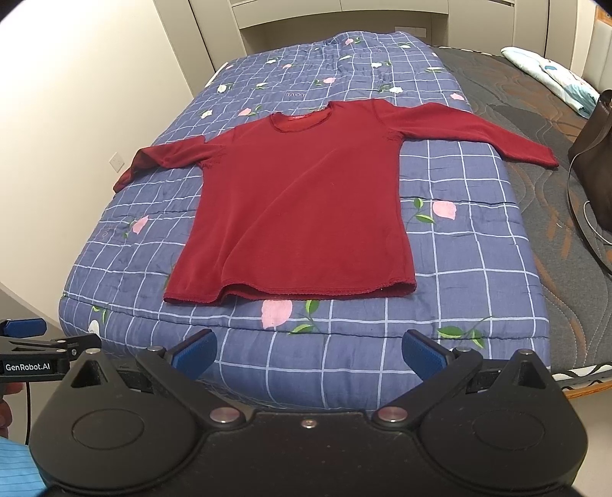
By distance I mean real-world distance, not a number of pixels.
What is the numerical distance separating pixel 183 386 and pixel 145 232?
22.11 inches

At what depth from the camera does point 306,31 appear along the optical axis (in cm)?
156.6

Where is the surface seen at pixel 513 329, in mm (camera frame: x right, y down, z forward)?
(248, 80, 281)

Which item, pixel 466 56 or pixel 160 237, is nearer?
pixel 160 237

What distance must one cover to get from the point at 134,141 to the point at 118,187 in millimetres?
1031

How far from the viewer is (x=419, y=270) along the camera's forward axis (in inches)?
14.16

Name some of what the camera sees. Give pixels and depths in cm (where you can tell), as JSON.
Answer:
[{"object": "dark grey mattress", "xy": [535, 183], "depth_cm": 44.7}, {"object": "brown bag", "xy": [596, 168]}, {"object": "quilt", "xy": [469, 268], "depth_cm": 34.0}]

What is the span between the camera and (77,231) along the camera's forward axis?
42.30 inches

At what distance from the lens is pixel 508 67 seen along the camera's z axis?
81.2 cm

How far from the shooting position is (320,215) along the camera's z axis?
42.9 centimetres

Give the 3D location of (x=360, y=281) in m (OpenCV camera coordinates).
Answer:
(0.061, 0.022, 0.355)

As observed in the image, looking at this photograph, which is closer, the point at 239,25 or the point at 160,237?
the point at 160,237

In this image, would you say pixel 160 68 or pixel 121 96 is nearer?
pixel 121 96

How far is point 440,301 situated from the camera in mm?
328

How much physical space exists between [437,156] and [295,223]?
0.302m

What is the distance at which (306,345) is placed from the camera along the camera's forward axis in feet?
1.087

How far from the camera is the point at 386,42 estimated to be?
923 millimetres

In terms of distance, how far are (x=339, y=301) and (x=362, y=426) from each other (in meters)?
0.302
